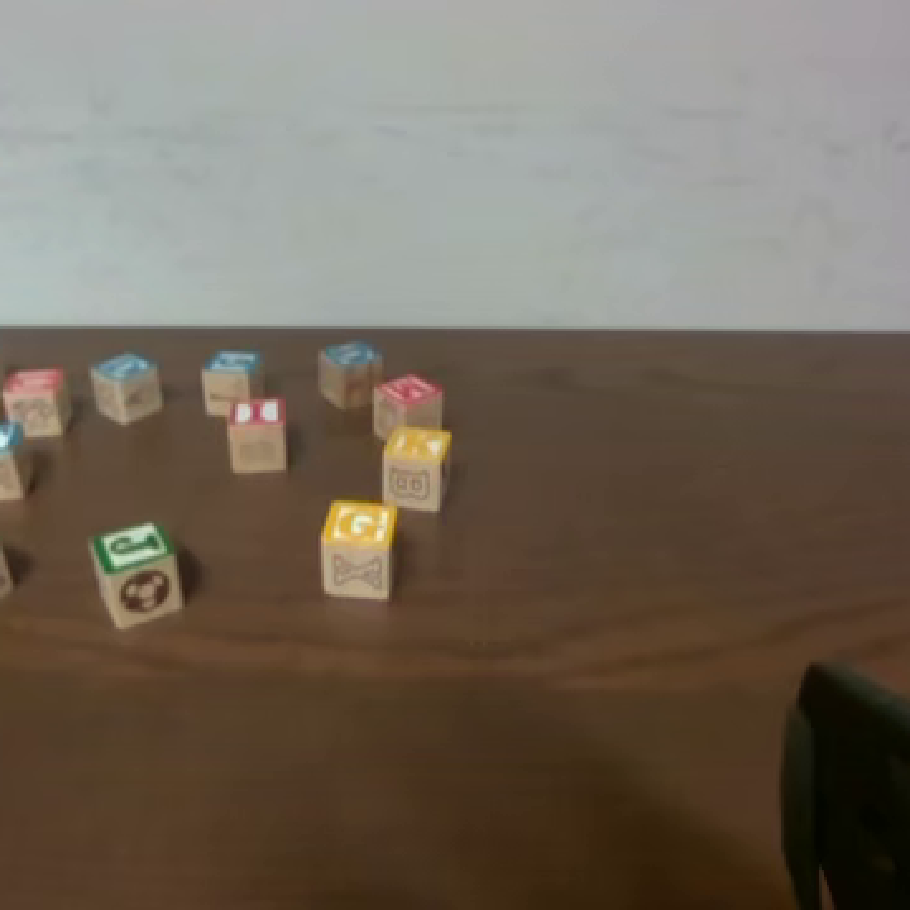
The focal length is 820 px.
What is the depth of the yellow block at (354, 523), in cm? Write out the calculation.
Actual size: about 2.8 cm
Edge pixels: (328, 521), (393, 527)
Apparent size = sqrt((393 - 328)^2 + (527 - 521)^2) = 65 px
Depth = focal length * actual size / apparent size = 820 * 2.8 / 65 = 35.3 cm
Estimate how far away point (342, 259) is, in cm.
59.7
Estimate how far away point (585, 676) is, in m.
0.320
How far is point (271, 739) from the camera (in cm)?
29.6
